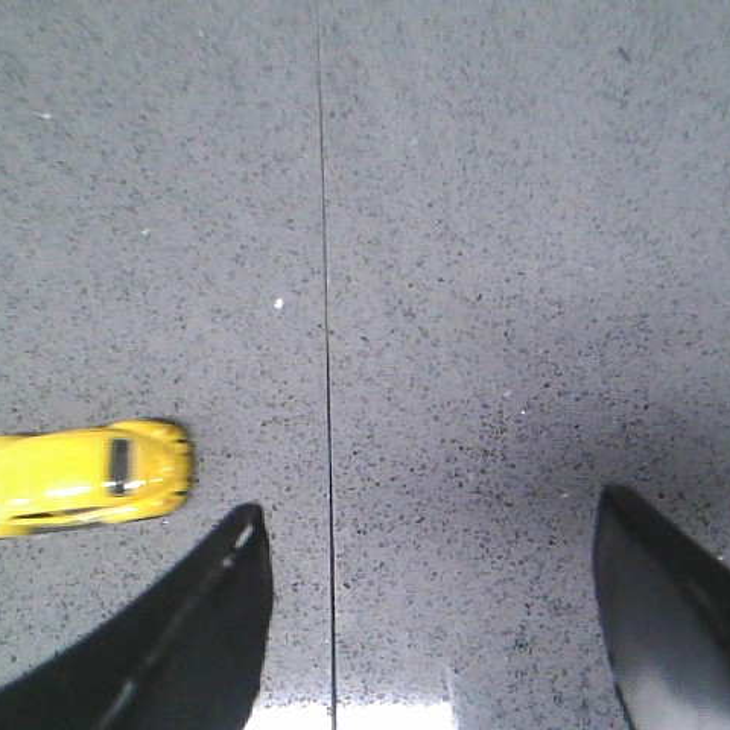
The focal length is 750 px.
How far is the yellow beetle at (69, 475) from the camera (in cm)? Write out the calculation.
Real span ~ 4.1 cm
Endpoints: (64, 432), (75, 523)
Apparent span = sqrt((75 - 64)**2 + (523 - 432)**2) = 92 px
Depth = focal length * real span / apparent span = 750 * 4.1 / 92 = 33.4 cm
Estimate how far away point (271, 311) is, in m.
0.381
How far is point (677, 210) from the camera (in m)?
0.384
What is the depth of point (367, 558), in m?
0.344
